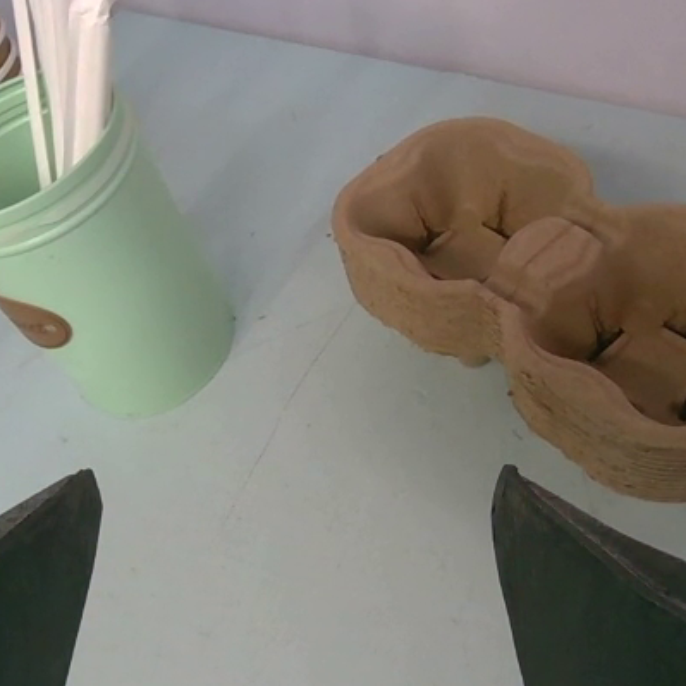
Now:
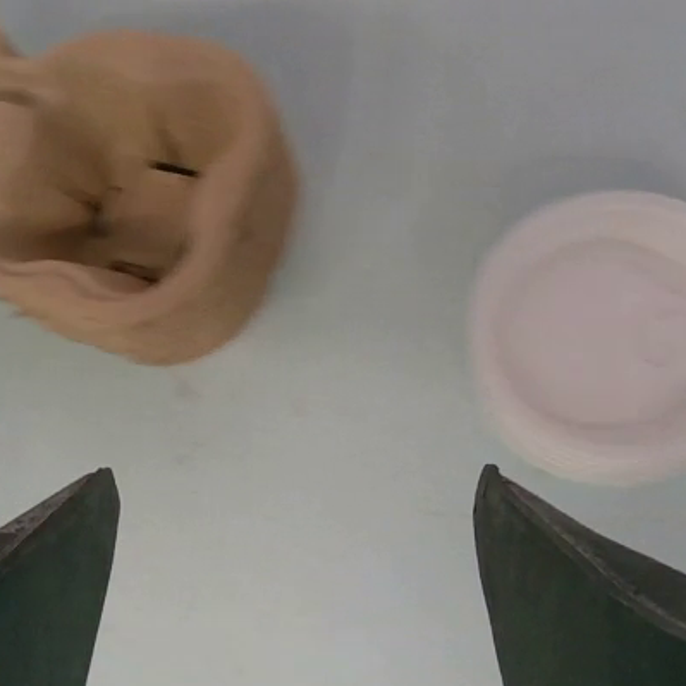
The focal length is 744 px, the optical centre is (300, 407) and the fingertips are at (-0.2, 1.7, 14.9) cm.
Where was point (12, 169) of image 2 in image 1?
[568, 281]
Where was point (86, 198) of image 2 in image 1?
[600, 329]
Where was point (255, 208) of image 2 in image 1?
out of view
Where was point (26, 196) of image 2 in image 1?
[565, 307]
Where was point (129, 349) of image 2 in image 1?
[612, 465]
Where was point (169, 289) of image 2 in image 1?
out of view
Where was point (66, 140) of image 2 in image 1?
[613, 277]
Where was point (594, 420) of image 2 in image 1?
out of view
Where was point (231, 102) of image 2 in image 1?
out of view
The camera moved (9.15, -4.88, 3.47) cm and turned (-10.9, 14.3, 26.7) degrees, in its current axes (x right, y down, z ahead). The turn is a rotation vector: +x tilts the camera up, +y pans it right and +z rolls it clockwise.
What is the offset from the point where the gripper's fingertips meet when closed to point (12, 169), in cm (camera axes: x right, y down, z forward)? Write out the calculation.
Match in image 1: (568, 281)
Lens distortion: small
Without the rotation = (568, 281) rotated by (10.9, -14.3, -26.7) degrees = (270, 74)
Parallax in x = 270 − 12 = 258 px
Pixels from centre = 270 − 300 = -30 px
Depth = (focal length × move right − pixels from centre × move ahead) ÷ parallax = (744 × 9.15 − (-30) × 3.47) ÷ 258 = (6807.6 − (-104.1)) ÷ 258 = 6911.7 ÷ 258 = 26.8 cm
Right of the camera = (x − centre x) × depth ÷ focal length = (12 − 300) × 26.8 ÷ 744 = -10.4 cm
Down from the camera = (y − centre y) × depth ÷ focal length = (169 − 407) × 26.8 ÷ 744 = -8.6 cm
From the fingertips = (right, down, depth) − fingertips = (-10.4, -8.6, 26.8) − (-0.2, 1.7, 14.9) = (-10.2, -10.3, 11.9) cm
If I closed now, would that point be between the fingertips? no
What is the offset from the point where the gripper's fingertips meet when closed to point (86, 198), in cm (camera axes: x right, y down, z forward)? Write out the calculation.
Match in image 1: (600, 329)
Lens distortion: small
Without the rotation = (600, 329) rotated by (10.9, -14.3, -26.7) degrees = (318, 109)
Parallax in x = 318 − 86 = 232 px
Pixels from centre = 318 − 300 = 18 px
Depth = (focal length × move right − pixels from centre × move ahead) ÷ parallax = (744 × 9.15 − 18 × 3.47) ÷ 232 = (6807.6 − 62.46) ÷ 232 = 6745.14 ÷ 232 = 29.1 cm
Right of the camera = (x − centre x) × depth ÷ focal length = (86 − 300) × 29.1 ÷ 744 = -8.4 cm
Down from the camera = (y − centre y) × depth ÷ focal length = (198 − 407) × 29.1 ÷ 744 = -8.2 cm
From the fingertips = (right, down, depth) − fingertips = (-8.4, -8.2, 29.1) − (-0.2, 1.7, 14.9) = (-8.2, -9.9, 14.2) cm
If I closed now, would that point be between the fingertips? no
